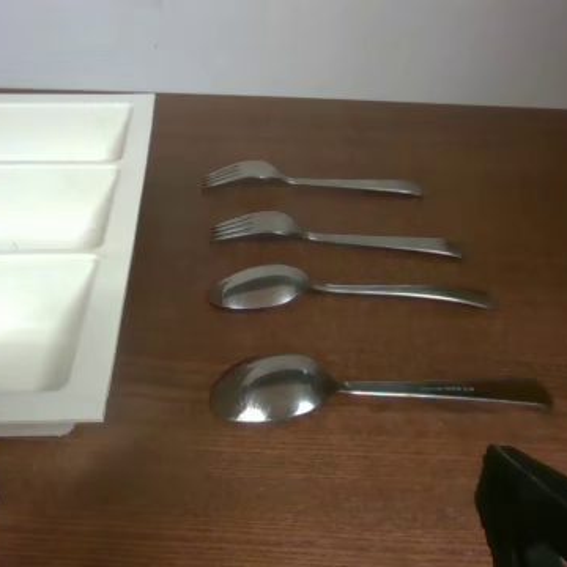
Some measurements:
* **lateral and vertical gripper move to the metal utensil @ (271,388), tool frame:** 0.021 m to the right, 0.095 m down
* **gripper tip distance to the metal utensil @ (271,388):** 0.183 m
